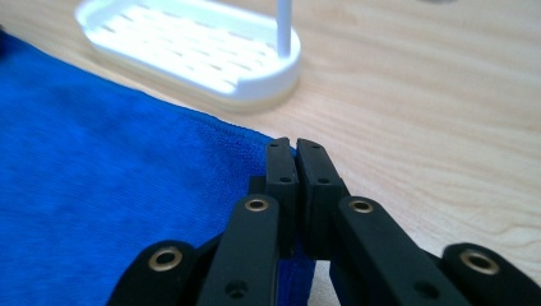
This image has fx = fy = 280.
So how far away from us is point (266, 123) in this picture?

16.3 cm

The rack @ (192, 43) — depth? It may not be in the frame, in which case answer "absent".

19.0 cm

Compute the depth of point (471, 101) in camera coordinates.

17.0 cm

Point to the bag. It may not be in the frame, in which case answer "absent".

absent

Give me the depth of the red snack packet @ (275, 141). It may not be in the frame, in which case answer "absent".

absent

